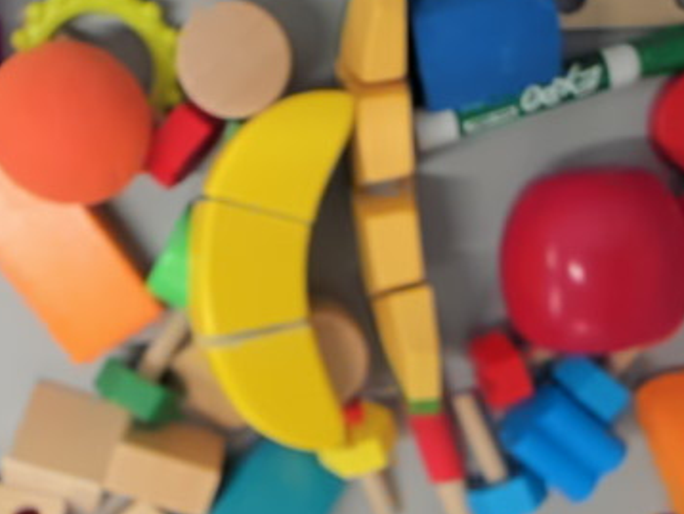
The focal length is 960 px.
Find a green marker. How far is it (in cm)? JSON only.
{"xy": [572, 83], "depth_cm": 39.5}
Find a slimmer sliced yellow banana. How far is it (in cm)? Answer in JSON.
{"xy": [390, 174], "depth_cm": 37.3}
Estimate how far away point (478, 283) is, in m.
0.43
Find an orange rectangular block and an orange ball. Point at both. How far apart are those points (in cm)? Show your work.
Orange rectangular block: at (56, 260), depth ~ 40.1 cm
Orange ball: at (65, 121), depth ~ 34.3 cm
Offset in the image plane ~ 5.1 cm
Depth offset = 40.1 - 34.3 = 5.8 cm
Total distance = sqrt(offset in the image plane**2 + depth offset**2) = sqrt(5.1**2 + 5.8**2) = 7.7 cm
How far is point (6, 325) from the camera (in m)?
0.43
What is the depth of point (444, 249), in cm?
42.7
